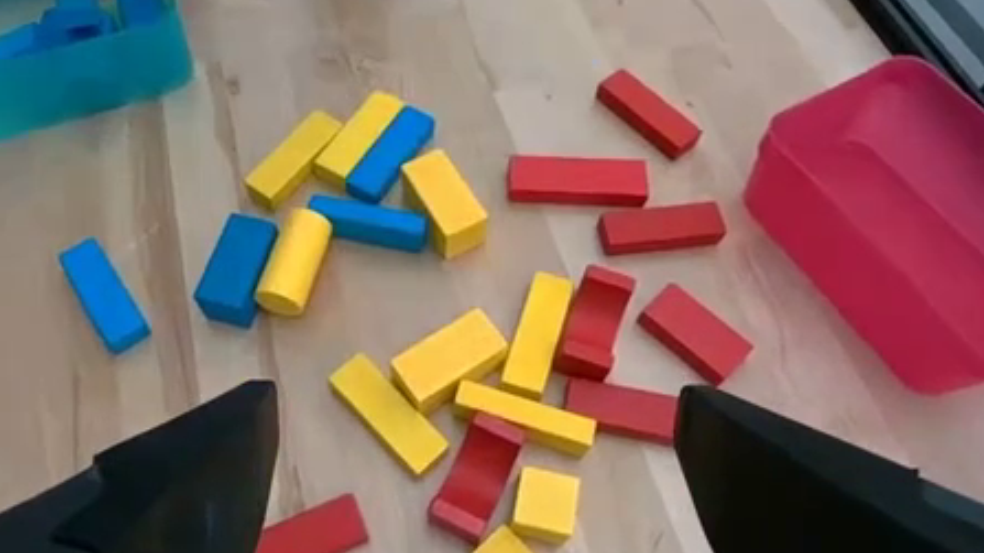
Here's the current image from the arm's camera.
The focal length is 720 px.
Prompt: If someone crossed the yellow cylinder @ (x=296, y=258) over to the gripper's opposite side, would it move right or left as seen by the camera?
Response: Right.

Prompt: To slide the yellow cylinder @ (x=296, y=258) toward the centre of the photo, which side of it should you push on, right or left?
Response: Left.

